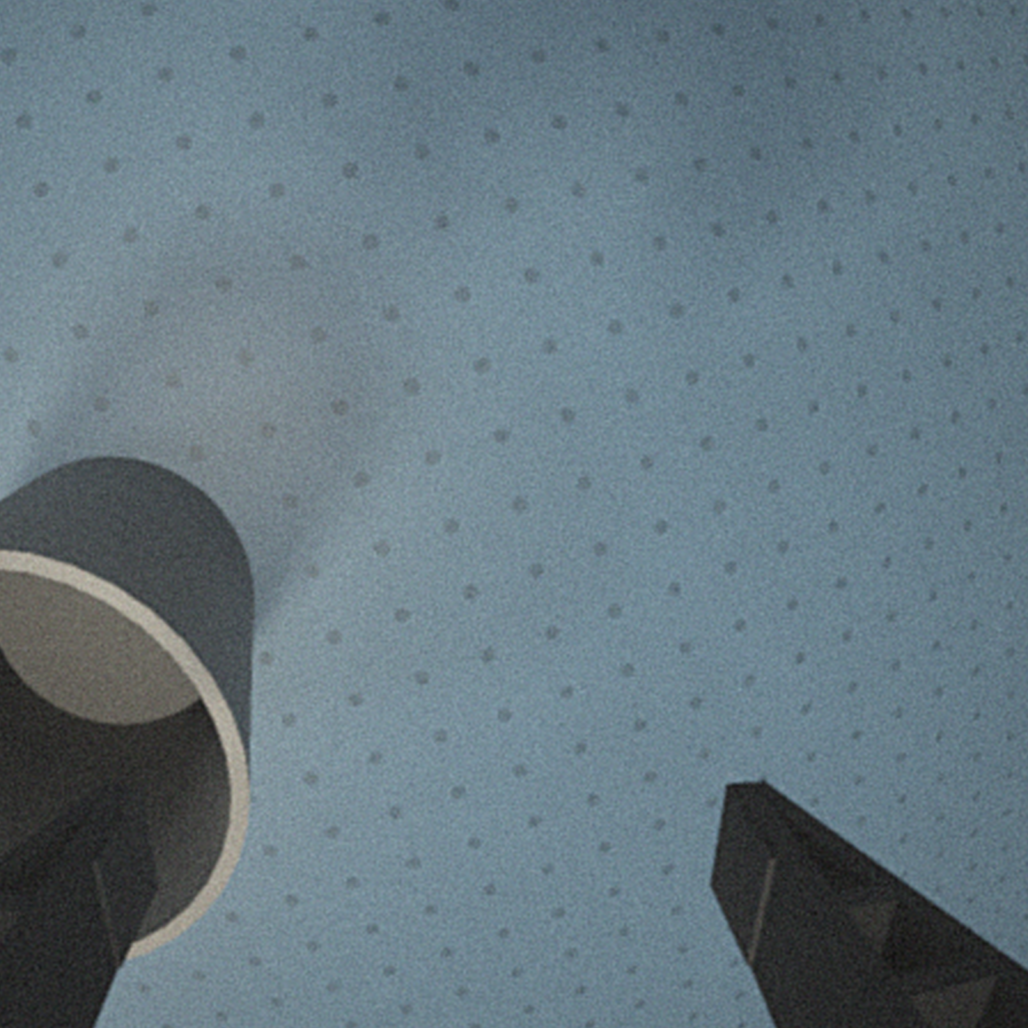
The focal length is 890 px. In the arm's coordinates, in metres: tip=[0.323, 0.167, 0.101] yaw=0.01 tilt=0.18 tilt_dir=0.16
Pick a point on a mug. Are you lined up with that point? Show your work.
Mug: at (42, 689)
Spot straight below the gripper: (337, 560)
Gap right in the image ≈ -0.089 m
Gap up in the image ≈ -0.034 m
Image right, in the arm's axes = (cos(yaw), sin(yaw)) = (cos(0.01), sin(0.01)) = (1.000, 0.010)
Image up, in the arm's axes = (-sin(yaw), cos(yaw)) = (-0.010, 1.000)
Move = gap right × image right + gap up × image up = -0.089 × (1.000, 0.010) + (-0.034) × (-0.010, 1.000) = (-0.089, -0.035) m
Goal = tip + move = (0.323, 0.167) + (-0.089, -0.035) = (0.234, 0.132) m
Distance to move = √((-0.089)² + (-0.035)²) = 0.096 m
Lined up (within 0.02 m)? 0.096 ≥ 0.02, so no
